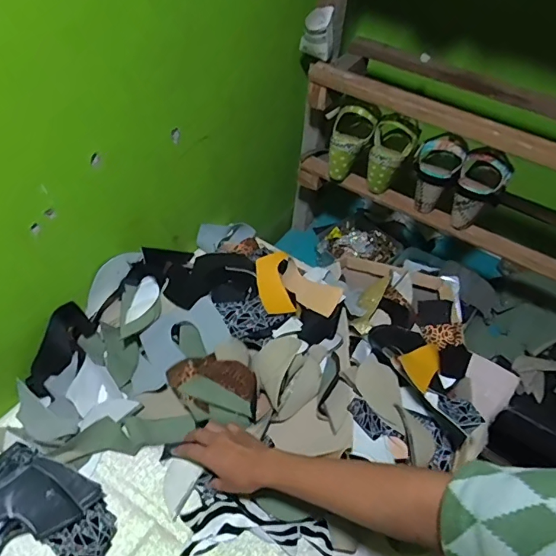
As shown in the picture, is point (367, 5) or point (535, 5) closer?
point (535, 5)

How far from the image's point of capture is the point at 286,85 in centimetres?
94.5

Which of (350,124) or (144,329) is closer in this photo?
(144,329)

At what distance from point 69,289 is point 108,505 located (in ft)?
0.995

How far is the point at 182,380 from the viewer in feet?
2.113

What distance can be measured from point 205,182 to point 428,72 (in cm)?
49.9

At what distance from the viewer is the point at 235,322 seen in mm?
691

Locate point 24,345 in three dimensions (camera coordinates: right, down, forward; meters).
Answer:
(-0.364, 0.097, 0.668)

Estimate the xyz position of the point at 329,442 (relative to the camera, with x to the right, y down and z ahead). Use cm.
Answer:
(6.9, 22.1, 62.6)

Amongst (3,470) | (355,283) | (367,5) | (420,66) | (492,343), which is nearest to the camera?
(3,470)

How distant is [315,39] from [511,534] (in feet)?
2.643

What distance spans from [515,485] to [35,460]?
559 mm

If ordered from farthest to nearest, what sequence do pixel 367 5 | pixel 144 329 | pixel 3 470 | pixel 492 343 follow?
pixel 367 5, pixel 492 343, pixel 144 329, pixel 3 470

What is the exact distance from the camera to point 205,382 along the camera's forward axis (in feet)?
2.104

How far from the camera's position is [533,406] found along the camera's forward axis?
2.984 ft

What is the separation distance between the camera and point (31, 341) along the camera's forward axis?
26.50 inches

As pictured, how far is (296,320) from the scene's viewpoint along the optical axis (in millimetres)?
714

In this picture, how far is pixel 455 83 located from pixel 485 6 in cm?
29.0

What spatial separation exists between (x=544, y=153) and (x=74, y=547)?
86.7 centimetres

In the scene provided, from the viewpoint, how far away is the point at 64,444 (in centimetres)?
64.7

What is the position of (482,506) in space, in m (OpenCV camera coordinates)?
(0.148, 0.166, 0.337)

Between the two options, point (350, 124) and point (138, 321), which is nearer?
point (138, 321)

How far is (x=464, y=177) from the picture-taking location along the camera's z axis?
33.20 inches
